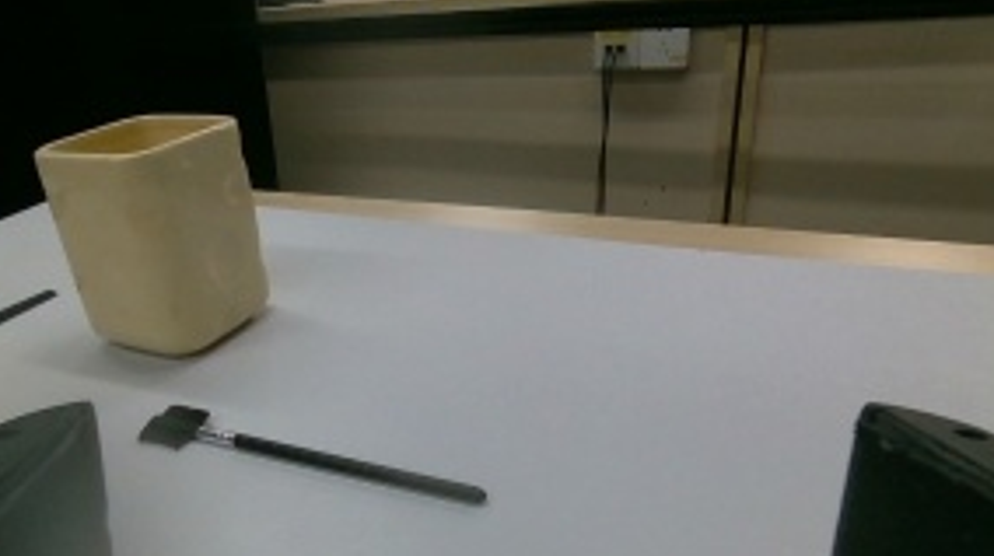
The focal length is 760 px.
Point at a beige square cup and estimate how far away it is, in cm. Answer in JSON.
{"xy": [148, 190], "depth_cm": 35.4}
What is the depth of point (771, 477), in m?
0.272
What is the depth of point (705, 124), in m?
1.414
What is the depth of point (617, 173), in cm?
152.6
